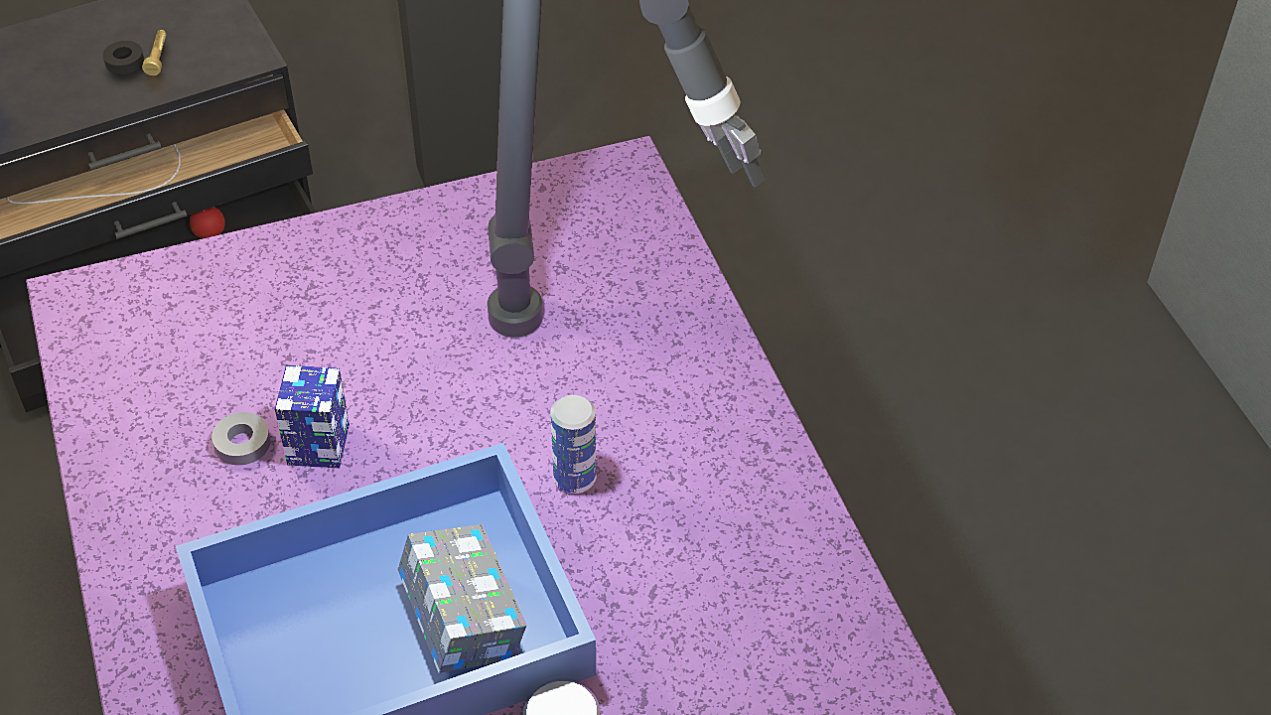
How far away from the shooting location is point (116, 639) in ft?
6.798

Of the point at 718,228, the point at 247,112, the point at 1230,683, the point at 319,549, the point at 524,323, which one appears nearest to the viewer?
the point at 319,549

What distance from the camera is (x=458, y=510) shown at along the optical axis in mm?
2192

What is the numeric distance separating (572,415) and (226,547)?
42.8cm

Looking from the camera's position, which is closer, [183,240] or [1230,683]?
[1230,683]

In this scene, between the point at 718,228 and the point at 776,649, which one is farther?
the point at 718,228

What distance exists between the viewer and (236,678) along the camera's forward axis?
203.5 centimetres

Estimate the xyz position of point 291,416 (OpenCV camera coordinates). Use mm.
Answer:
(-414, 71, 2165)

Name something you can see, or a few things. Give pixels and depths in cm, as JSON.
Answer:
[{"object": "can", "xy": [574, 443], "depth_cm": 213.4}]

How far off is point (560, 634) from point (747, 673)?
0.720ft

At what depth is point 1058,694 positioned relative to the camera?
2741 mm

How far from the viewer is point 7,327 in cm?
309.3

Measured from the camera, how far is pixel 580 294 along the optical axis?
2.435m

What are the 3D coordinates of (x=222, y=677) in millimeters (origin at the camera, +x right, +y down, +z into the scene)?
(-448, 348, 1954)

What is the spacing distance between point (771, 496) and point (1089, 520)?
94.6cm

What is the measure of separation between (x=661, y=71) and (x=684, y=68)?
5.230ft

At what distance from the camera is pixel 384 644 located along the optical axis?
2066 millimetres

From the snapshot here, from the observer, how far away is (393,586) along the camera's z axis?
2119 millimetres
